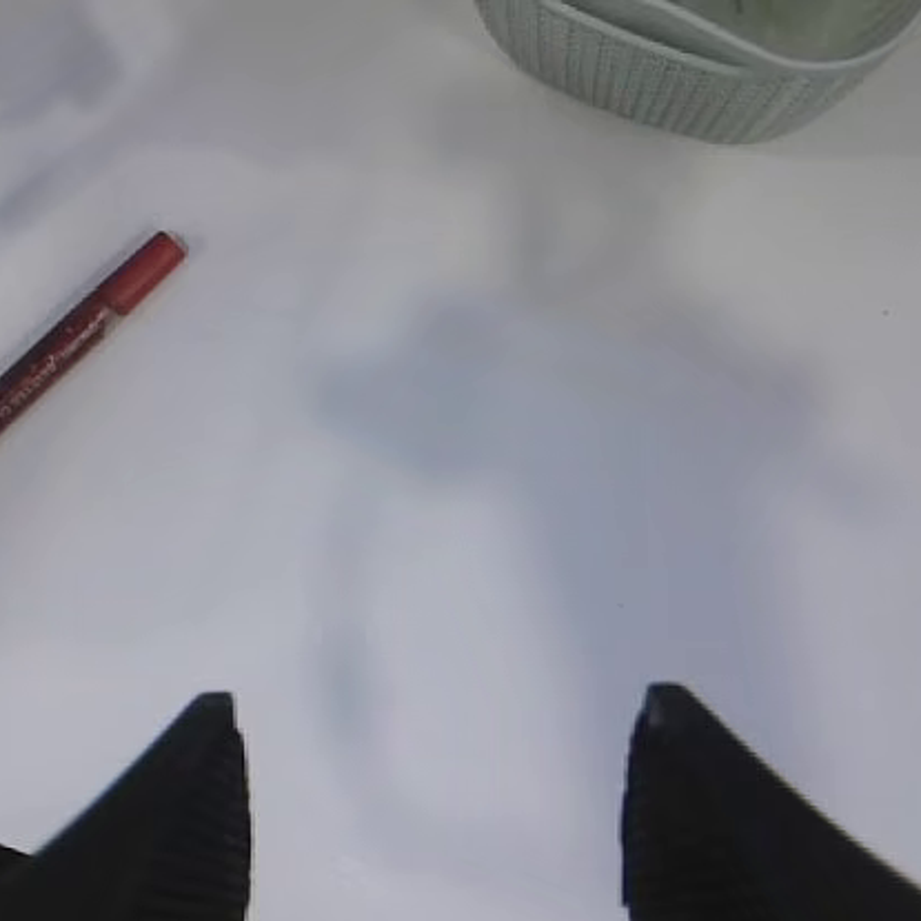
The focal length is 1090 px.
Should you shift left or right to be lined up with the pen holder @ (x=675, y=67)?
Right.
How far away along the pointing direction is the pen holder from the gripper fingertips? I need it in millimetres.
255 mm.
wrist cam: the pen holder above or below the jaws' center line, how far
I need it in millimetres.
53 mm up.
